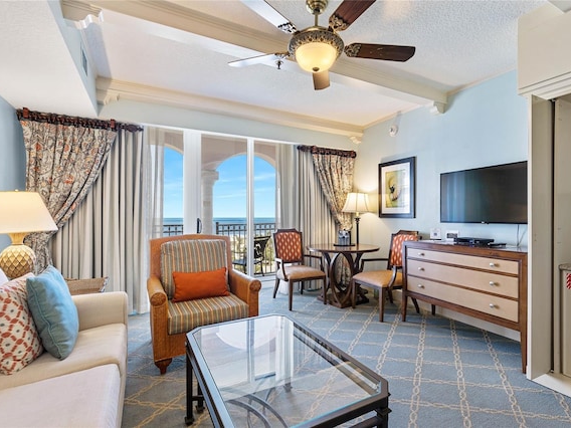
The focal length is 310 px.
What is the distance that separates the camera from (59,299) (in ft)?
5.51

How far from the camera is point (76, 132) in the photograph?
3.28 meters

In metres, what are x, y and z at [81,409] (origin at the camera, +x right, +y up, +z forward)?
(-0.77, -0.74, 1.18)

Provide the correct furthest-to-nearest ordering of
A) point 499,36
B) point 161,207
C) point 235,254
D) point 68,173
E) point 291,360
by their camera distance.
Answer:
point 235,254 → point 161,207 → point 68,173 → point 499,36 → point 291,360

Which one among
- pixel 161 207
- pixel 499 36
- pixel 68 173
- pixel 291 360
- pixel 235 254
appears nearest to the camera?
pixel 291 360

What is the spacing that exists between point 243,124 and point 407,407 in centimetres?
357

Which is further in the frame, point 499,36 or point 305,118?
point 305,118

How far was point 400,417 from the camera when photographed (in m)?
1.76

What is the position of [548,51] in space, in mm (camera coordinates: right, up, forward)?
(1709, 1055, 1921)

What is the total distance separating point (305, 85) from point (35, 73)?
7.61 ft

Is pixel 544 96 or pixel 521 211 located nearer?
pixel 544 96

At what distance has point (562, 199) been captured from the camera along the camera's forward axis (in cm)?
213

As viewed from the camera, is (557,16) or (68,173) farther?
(68,173)

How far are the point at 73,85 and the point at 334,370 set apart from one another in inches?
113

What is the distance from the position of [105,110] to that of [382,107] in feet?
10.9

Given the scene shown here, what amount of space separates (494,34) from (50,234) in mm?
4415

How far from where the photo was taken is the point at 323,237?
4.96m

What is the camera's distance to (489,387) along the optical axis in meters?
2.03

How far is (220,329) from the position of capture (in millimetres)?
2076

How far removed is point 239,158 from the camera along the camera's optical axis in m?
4.56

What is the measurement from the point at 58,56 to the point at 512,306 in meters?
3.70

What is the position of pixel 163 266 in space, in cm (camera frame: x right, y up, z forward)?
(-107, -46, 273)

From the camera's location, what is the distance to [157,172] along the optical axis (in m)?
3.83
